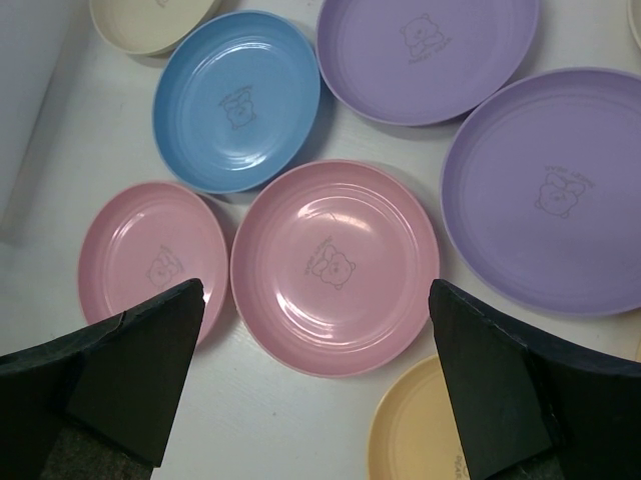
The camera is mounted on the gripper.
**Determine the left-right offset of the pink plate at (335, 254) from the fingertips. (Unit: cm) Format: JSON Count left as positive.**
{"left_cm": -1.0}

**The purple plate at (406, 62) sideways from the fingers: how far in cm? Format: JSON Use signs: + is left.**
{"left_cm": -7.7}

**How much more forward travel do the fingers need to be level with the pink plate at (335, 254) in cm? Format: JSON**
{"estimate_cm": 15.1}

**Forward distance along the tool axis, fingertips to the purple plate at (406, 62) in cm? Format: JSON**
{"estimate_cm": 29.0}

